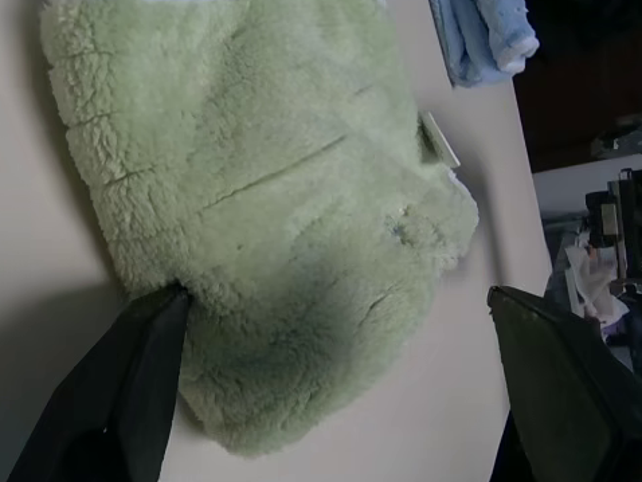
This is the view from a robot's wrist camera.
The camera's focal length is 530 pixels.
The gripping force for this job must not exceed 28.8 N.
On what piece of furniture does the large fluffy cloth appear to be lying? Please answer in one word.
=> Table
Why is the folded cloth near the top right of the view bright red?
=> The folded cloth near the top right is light blue, not bright red.
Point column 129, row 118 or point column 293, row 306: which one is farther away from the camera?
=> point column 293, row 306
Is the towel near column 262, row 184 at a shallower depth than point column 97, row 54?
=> nope
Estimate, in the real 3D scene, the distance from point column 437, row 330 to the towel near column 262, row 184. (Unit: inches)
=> 8.6
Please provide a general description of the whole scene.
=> A fluffy, pale green cloth with a small tag at its edge lies on a pale tabletop between two dark gripper fingers. A folded light blue cloth is near the top right. Beyond the edge of the table, the background is dim and contains assorted clutter.
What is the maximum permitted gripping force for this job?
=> The maximum permitted gripping force is 28.8 N.
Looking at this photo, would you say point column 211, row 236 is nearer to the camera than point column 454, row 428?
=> yep
